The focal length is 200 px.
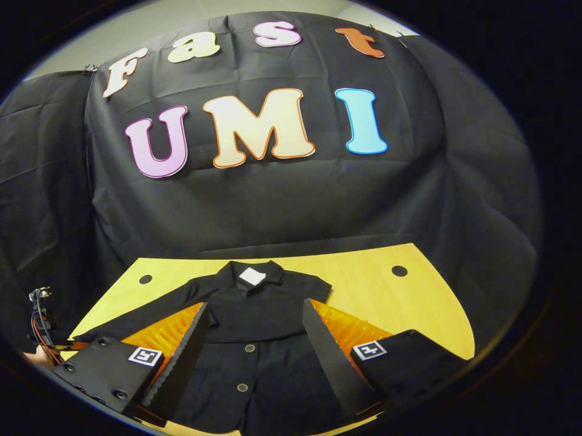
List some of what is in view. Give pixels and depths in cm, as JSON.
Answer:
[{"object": "dark garment", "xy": [253, 315], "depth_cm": 35.9}, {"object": "bench", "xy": [410, 303], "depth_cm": 35.7}]

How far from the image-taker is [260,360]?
0.814ft

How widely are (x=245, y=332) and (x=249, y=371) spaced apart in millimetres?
97

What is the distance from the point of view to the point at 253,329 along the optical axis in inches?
12.36

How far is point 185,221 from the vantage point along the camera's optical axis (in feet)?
2.297

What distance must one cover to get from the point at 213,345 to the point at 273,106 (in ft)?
2.468

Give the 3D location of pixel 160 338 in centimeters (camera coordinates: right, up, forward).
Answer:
(-6.5, -7.2, 6.9)

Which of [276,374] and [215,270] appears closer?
[276,374]

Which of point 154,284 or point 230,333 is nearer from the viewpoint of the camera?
point 230,333

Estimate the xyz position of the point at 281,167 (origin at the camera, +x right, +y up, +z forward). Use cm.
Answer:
(-2.5, 19.1, 64.7)

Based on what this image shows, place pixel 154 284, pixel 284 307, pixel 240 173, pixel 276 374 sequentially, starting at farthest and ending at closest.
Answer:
pixel 240 173 → pixel 154 284 → pixel 284 307 → pixel 276 374

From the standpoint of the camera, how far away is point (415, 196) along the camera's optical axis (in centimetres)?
70.2

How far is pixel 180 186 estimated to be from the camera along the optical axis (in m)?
0.644

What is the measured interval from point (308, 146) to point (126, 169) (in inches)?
28.07

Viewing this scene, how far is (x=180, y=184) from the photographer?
2.110 feet

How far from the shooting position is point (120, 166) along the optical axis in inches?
22.56

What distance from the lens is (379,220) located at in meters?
0.741

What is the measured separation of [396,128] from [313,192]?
0.436 meters
